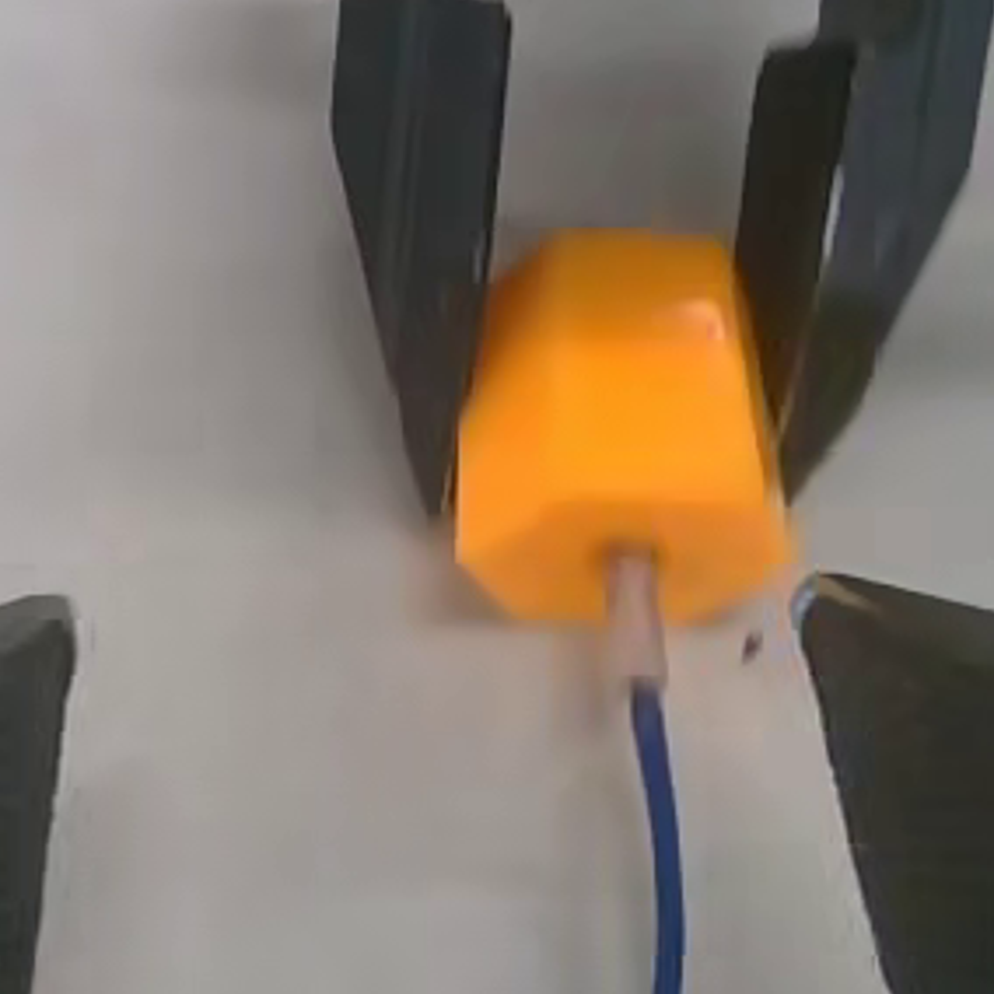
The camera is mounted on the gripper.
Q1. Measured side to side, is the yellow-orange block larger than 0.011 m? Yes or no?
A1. yes

